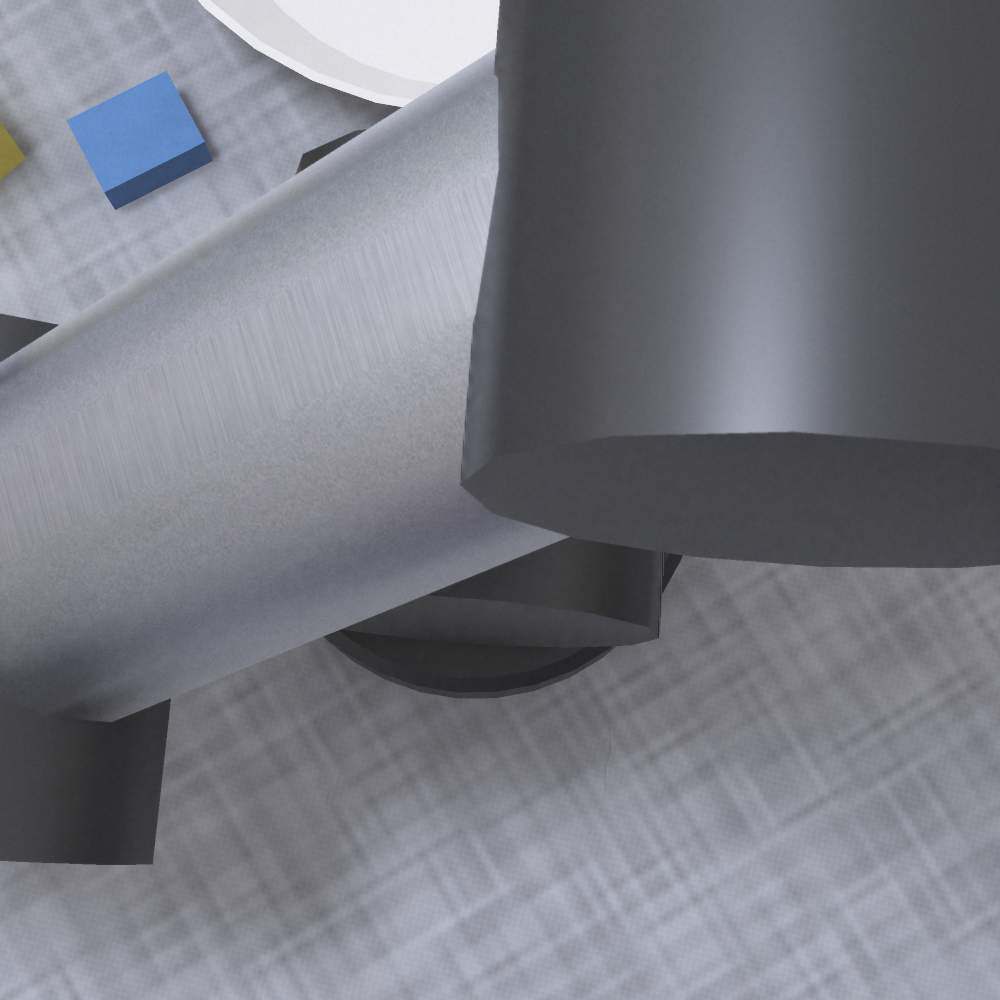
How far off is the block located at (140,140) from the point at (480,607)?
A. 240 millimeters
B. 119 millimeters
A.
Please identify which of the point at (480,607) and the block located at (140,140) is nearest the camera.
A. the point at (480,607)
B. the block located at (140,140)
A.
Which is nearest the camera out of the point at (569,649) and the point at (826,22)?
A. the point at (569,649)
B. the point at (826,22)
B.
Tell me which of the point at (241,443) and the point at (462,683) sits nearer to the lens.
A. the point at (241,443)
B. the point at (462,683)
A.
Which of the point at (263,271) and the point at (482,660) is the camera farther from?
A. the point at (482,660)
B. the point at (263,271)
A.
